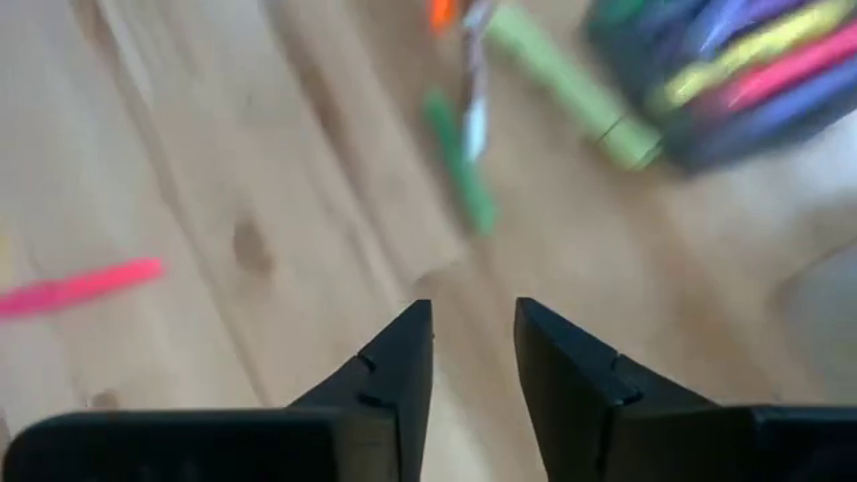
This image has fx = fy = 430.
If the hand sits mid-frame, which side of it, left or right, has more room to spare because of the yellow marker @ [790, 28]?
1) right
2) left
2)
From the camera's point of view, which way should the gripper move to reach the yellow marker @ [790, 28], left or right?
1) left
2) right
2)
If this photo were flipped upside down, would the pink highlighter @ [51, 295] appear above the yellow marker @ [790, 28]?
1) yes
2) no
1)
